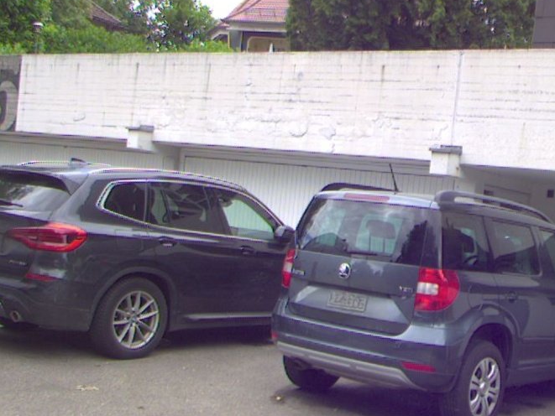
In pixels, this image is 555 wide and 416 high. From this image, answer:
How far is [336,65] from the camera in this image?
1103 centimetres

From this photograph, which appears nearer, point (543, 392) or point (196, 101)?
point (543, 392)

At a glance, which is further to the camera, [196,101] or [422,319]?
[196,101]

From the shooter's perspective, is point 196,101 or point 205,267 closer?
point 205,267

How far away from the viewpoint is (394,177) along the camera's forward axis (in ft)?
36.3

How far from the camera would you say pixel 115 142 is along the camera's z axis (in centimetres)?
1437

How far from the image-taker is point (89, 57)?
58.1 ft

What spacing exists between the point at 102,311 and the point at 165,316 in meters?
0.62

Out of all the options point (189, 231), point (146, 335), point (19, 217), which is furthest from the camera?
point (189, 231)

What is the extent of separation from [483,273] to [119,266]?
3155 millimetres

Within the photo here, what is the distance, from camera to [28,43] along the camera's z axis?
17711 mm

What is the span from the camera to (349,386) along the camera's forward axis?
713 centimetres

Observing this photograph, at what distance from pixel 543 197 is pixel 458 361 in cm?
658

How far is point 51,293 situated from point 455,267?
11.0 feet

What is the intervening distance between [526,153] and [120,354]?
486 cm

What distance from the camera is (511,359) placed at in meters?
6.06

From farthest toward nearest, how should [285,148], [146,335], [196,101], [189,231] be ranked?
[196,101] → [285,148] → [189,231] → [146,335]

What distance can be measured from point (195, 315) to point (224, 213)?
1.01m

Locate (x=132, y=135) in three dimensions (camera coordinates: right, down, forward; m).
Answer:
(-2.12, -1.04, 13.14)

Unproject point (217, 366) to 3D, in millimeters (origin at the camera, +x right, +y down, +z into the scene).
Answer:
(-514, 1373, 7535)

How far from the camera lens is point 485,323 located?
5.64 metres

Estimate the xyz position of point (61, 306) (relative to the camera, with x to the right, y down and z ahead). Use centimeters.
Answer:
(-171, 78, 707)

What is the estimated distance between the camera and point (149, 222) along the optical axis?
778cm
